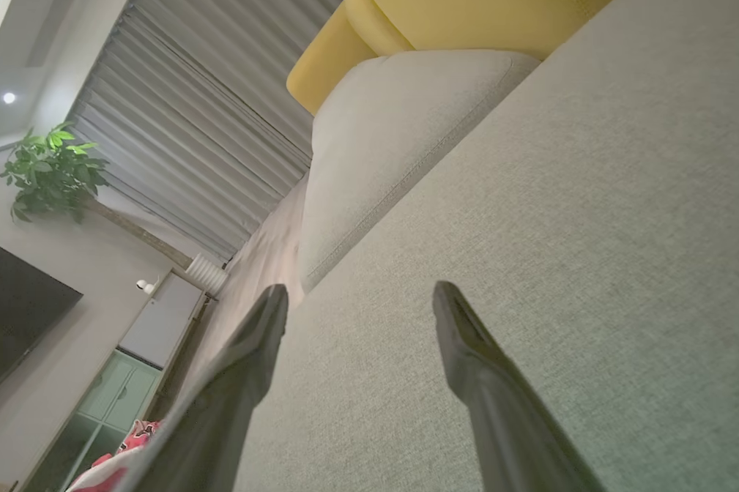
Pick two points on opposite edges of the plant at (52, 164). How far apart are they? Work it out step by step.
Actual span ≈ 66.2 cm
Edge pixels: (45, 134), (65, 215)
Span in pixels = √((65 - 45)² + (215 - 134)²) = 83 px
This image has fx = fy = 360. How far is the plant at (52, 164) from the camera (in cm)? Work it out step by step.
Depth = focal length × actual span / span in pixels = 360 × 66.2 / 83 = 287.1 cm
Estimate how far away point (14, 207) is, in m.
2.70
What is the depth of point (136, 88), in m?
3.34
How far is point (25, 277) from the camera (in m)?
2.38
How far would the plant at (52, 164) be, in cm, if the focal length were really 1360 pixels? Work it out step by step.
Depth = focal length × actual span / span in pixels = 1360 × 66.2 / 83 = 1084.7 cm
